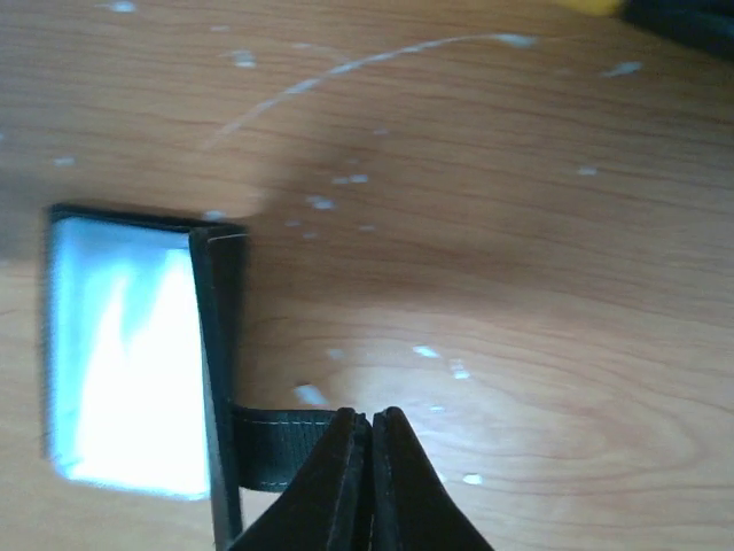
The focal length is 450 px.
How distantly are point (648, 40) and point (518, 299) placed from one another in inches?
3.48

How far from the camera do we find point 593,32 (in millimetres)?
138

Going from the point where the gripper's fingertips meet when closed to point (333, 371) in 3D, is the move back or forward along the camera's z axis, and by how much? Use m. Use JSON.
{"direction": "forward", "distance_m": 0.069}

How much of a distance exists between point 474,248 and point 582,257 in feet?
0.12

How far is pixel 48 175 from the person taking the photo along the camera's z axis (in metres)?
0.17

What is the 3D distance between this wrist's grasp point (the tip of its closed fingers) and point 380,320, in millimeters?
66

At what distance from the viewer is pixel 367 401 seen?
0.540ft

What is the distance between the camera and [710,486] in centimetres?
15.1

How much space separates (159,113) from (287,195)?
5.6cm

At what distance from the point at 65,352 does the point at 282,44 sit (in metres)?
0.14

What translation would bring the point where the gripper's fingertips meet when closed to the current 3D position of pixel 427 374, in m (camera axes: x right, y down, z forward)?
(0.020, 0.003, 0.064)

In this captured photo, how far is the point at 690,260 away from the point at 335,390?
0.13 metres

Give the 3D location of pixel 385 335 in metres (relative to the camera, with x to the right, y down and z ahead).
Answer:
(0.007, 0.022, 0.160)

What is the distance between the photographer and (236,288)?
6.39 inches

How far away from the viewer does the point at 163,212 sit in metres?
0.17

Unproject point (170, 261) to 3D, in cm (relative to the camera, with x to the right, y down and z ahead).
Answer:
(-6.9, -0.4, 15.7)

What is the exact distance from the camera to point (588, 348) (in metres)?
0.15

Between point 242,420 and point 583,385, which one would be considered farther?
point 583,385

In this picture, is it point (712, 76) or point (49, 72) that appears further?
point (49, 72)

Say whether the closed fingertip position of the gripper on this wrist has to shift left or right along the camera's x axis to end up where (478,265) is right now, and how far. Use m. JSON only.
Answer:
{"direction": "right", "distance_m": 0.037}

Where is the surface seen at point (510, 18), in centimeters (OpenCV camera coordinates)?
(4.6, -8.0, 14.1)

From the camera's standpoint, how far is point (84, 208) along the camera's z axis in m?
0.17

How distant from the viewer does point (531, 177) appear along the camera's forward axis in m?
0.15

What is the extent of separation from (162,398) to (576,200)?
0.525ft
